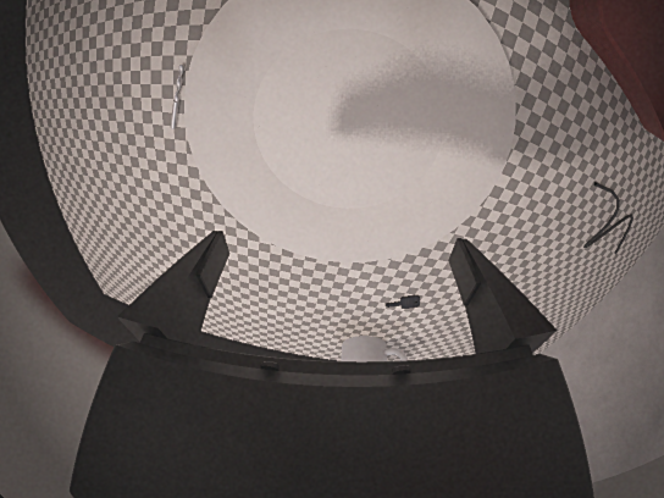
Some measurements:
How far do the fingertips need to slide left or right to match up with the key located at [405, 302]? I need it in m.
0.078 to the right
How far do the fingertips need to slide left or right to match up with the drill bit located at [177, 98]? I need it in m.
0.132 to the left
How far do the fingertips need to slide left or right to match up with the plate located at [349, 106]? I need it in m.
0.005 to the right
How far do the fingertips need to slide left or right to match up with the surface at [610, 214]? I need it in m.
0.337 to the right
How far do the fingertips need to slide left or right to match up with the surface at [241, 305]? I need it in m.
0.141 to the left
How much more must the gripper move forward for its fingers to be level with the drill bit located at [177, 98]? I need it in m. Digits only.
0.111
